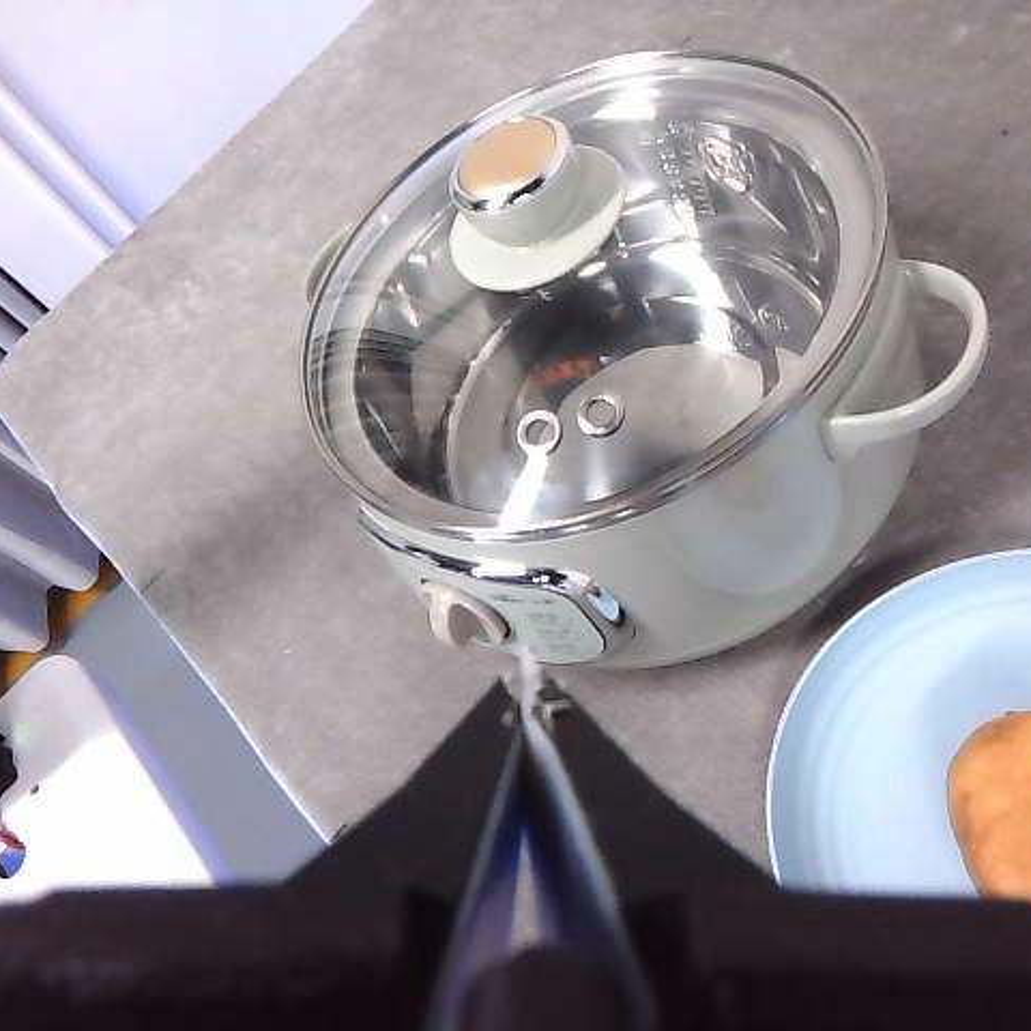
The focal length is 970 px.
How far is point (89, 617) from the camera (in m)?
1.605
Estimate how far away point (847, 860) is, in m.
0.350
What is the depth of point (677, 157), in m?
0.427
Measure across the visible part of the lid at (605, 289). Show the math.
True span: about 23.0 cm
Opposite edges: (315, 435), (873, 156)
Span in the image = sqrt((873 - 315)^2 + (435 - 156)^2) = 624 px
